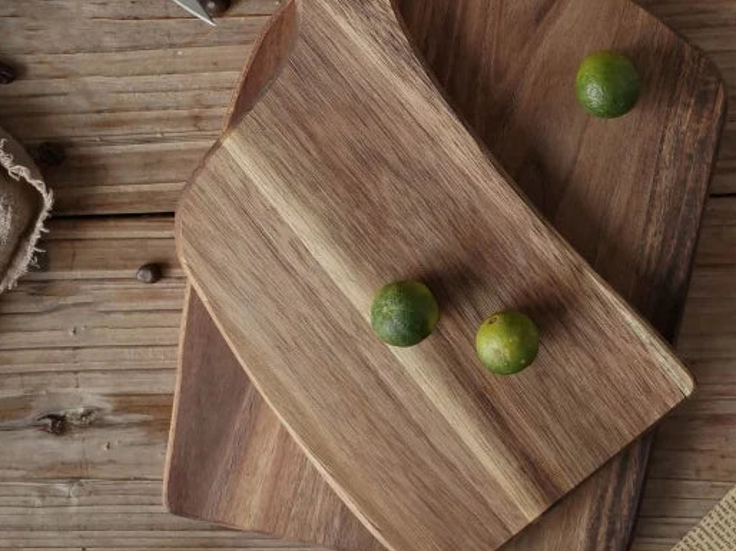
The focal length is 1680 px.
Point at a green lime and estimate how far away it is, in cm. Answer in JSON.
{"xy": [404, 312], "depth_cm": 65.0}
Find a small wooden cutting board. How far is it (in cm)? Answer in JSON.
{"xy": [394, 219], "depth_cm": 67.5}
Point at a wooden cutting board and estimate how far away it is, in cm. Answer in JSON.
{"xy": [523, 120], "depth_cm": 68.9}
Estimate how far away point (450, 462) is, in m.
0.675
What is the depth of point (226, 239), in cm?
67.3
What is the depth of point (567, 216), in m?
0.690
